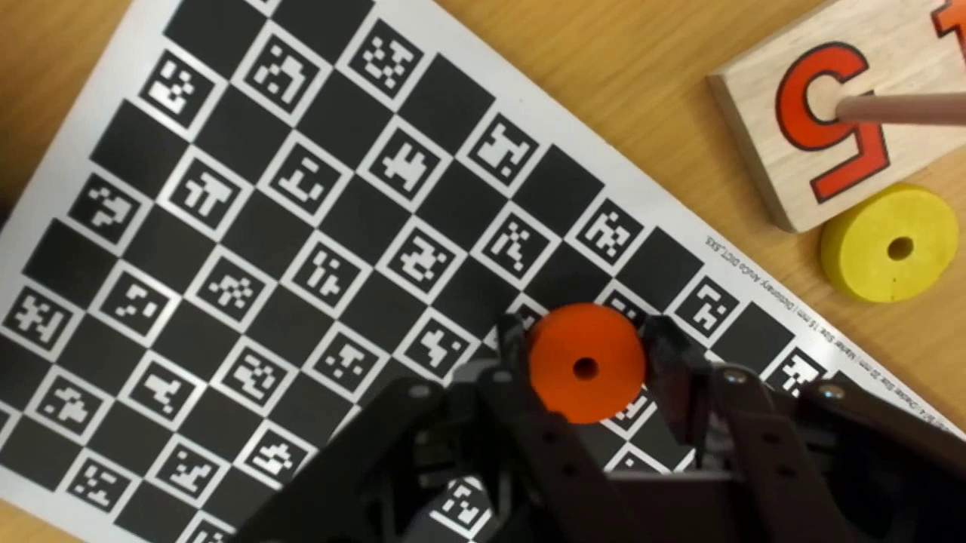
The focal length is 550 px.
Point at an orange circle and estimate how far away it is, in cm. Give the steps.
Position in the image: (589, 360)
Opposite edges: (587, 304), (587, 423)
Apparent size = 423 - 304 = 119 px
Physical size ≈ 3.6 cm
Depth = focal length * physical size / apparent size = 550 * 3.6 / 119 = 16.6 cm
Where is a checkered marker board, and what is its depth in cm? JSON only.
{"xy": [320, 191], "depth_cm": 15.7}
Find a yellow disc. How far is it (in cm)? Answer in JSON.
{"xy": [890, 240], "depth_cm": 16.5}
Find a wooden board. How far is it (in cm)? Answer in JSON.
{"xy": [866, 46], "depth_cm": 14.6}
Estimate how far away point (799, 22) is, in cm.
14.6
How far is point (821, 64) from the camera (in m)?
0.148
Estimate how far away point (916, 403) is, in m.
0.184
